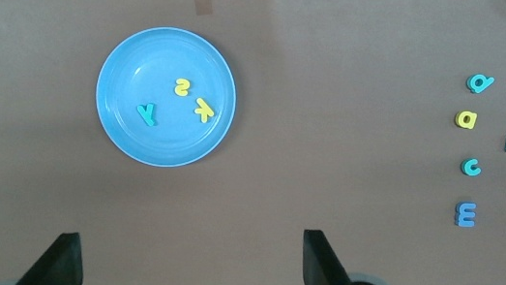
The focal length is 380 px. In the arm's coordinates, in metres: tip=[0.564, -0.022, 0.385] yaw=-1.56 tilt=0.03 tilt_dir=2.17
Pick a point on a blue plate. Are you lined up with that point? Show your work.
Blue plate: at (166, 121)
Going straight down, the gripper lands at: (218, 111)
Gap right in the image ≈ -0.076 m
Gap up in the image ≈ -0.015 m
Image right, in the arm's axes = (cos(yaw), sin(yaw)) = (cos(-1.56), sin(-1.56)) = (0.011, -1.000)
Image up, in the arm's axes = (-sin(yaw), cos(yaw)) = (1.000, 0.011)
Move = gap right × image right + gap up × image up = -0.076 × (0.011, -1.000) + (-0.015) × (1.000, 0.011) = (-0.016, 0.076) m
New position = tip + move = (0.564, -0.022) + (-0.016, 0.076) = (0.548, 0.054) m
Length of the move = √((-0.016)² + 0.076²) = 0.078 m
Lined up (within 0.02 m)? 0.078 ≥ 0.02, so no
